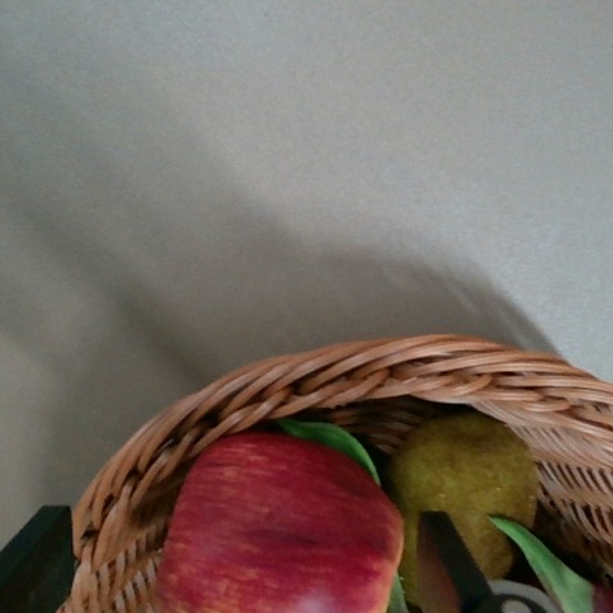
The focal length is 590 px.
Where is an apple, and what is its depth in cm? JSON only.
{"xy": [283, 544], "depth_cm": 15.8}
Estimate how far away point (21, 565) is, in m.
0.12
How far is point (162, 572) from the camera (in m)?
0.17
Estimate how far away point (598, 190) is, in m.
0.21
